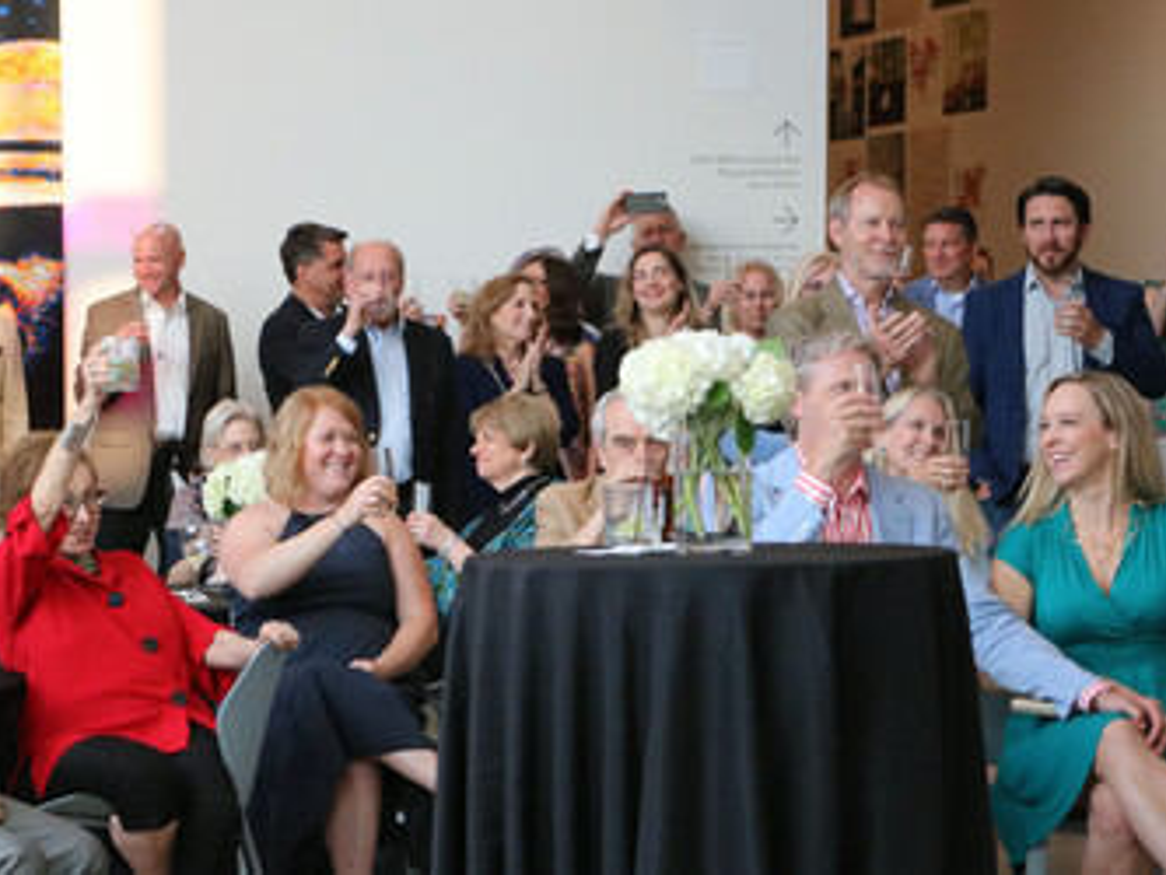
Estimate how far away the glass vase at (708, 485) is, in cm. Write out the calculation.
Opposite edges: (733, 417), (729, 551)
Actual size ≈ 23.8 cm
Apparent size = sqrt((733 - 729)^2 + (551 - 417)^2) = 134 px
Focal length ≈ 2500 px
Distance from the camera = focal length * actual size / apparent size = 2500 * 23.8 / 134 = 444.0 cm
